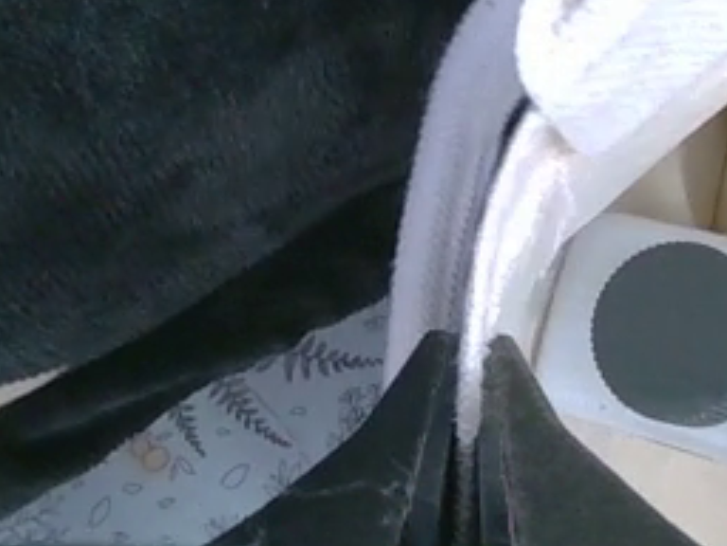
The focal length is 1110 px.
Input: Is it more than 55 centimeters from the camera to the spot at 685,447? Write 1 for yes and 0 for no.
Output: 0
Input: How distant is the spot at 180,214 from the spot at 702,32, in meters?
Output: 0.141 meters
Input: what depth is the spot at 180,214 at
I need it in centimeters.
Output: 23.0 centimeters
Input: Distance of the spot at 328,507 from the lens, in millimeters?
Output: 89 millimeters
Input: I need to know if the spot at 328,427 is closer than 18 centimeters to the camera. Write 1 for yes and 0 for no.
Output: 0
